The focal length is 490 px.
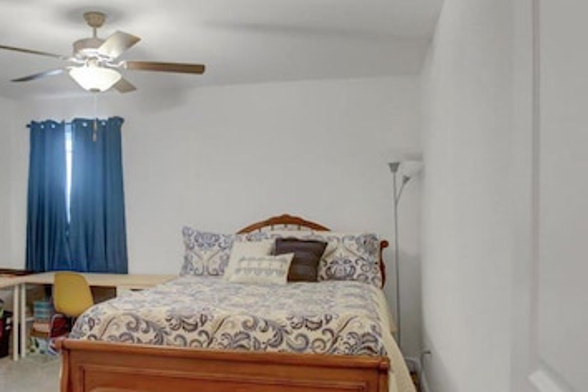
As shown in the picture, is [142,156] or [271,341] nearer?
[271,341]

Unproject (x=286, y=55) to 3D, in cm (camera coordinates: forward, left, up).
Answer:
(377, 8, 103)

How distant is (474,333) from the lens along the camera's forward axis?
1.91 m

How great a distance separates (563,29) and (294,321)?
74.2 inches

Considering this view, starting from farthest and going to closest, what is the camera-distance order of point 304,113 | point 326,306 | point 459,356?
point 304,113 > point 326,306 > point 459,356

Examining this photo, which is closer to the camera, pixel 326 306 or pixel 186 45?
pixel 326 306

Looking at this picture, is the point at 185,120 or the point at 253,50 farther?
the point at 185,120

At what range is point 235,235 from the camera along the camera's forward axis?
4.23 m

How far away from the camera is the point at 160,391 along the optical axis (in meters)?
2.37

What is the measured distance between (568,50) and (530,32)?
168 mm

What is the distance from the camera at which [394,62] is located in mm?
4016

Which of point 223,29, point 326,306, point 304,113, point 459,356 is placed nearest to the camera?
point 459,356

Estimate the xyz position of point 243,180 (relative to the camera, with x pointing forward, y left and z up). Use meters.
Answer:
(4.54, 0.48, 0.14)

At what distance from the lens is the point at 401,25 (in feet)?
10.6

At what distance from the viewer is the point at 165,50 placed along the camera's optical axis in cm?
354

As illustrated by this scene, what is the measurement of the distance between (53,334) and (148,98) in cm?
238

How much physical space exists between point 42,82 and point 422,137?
327 centimetres

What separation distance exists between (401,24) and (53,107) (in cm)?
346

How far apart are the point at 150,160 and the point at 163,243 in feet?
2.67

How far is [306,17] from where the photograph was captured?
306cm

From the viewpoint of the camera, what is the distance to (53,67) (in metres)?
3.85

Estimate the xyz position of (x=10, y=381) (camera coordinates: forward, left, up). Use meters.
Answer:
(3.50, 2.20, -1.44)

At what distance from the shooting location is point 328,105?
14.7ft
